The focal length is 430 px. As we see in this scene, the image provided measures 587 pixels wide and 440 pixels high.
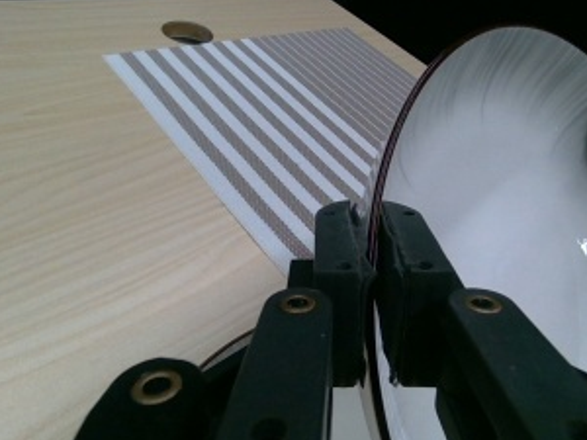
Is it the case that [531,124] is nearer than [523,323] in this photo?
No

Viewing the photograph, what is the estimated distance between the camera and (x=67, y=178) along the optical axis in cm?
26.9

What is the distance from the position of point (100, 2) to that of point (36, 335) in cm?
36.0

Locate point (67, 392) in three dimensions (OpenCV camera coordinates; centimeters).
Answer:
(-9.7, 7.4, 19.0)

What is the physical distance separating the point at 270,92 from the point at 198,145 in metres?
0.104

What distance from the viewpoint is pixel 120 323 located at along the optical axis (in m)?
0.215

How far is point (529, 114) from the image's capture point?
0.156 m

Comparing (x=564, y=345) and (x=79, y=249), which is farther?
(x=79, y=249)

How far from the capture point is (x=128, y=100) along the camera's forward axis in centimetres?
33.2

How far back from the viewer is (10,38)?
35.5cm

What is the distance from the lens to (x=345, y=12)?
565 mm

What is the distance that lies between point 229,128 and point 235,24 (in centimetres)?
18.9

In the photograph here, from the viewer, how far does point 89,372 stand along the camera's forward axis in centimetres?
19.7

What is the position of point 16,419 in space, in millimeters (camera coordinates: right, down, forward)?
(-112, 81, 180)

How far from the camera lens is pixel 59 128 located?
0.297 meters

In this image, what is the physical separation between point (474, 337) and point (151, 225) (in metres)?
0.227

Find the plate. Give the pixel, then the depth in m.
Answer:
[541,218], 0.165 m

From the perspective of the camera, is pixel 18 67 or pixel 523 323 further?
pixel 18 67
